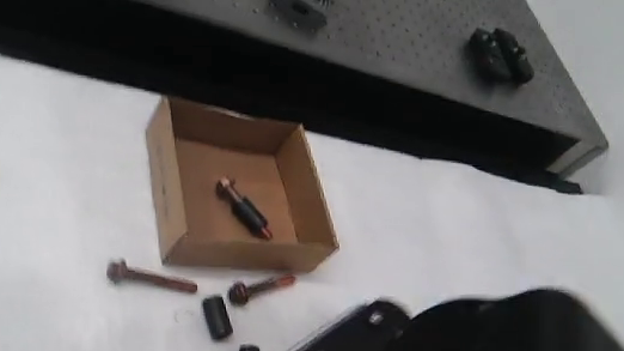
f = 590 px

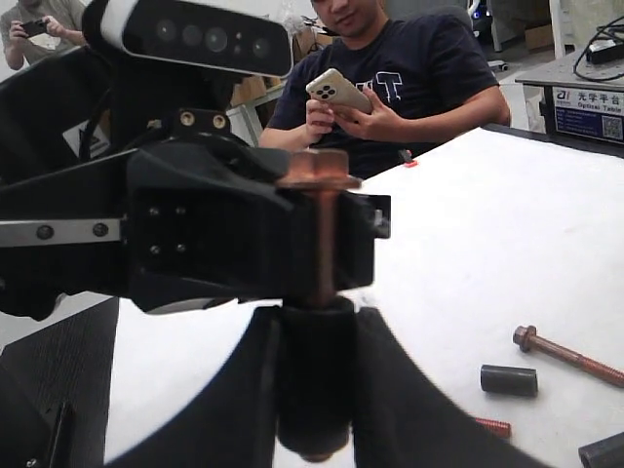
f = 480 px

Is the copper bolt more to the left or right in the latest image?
right
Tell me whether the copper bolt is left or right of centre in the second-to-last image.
left
